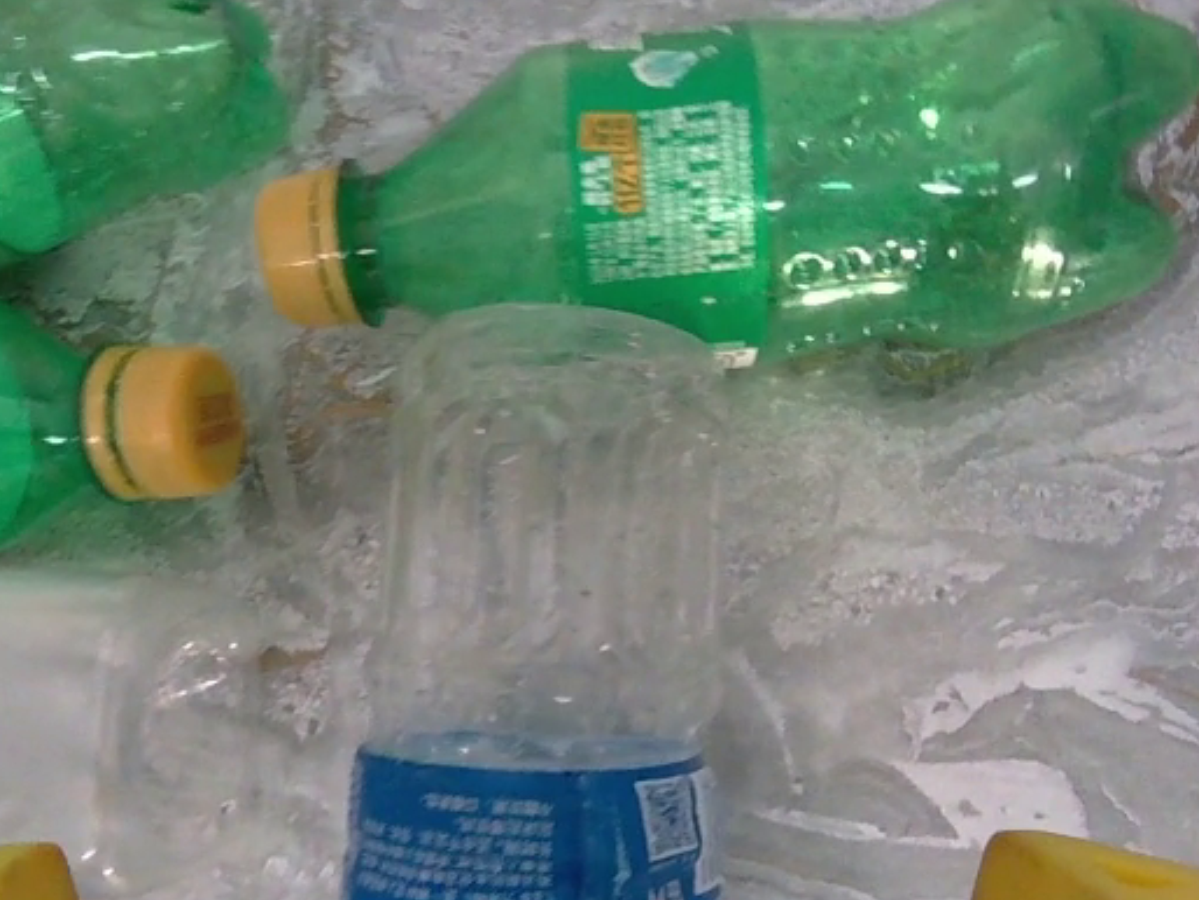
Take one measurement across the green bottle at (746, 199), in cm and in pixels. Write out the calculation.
Actual span: about 15.1 cm
Endpoints: (264, 266), (1138, 146)
Apparent span = sqrt((1138 - 264)^2 + (266 - 146)^2) = 882 px
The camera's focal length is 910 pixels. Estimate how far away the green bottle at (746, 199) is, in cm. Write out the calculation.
Depth = focal length * actual span / apparent span = 910 * 15.1 / 882 = 15.6 cm
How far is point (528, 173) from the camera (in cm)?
15.1
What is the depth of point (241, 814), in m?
0.193
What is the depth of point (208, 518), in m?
0.211
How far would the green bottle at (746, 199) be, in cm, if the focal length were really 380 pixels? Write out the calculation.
Depth = focal length * actual span / apparent span = 380 * 15.1 / 882 = 6.5 cm
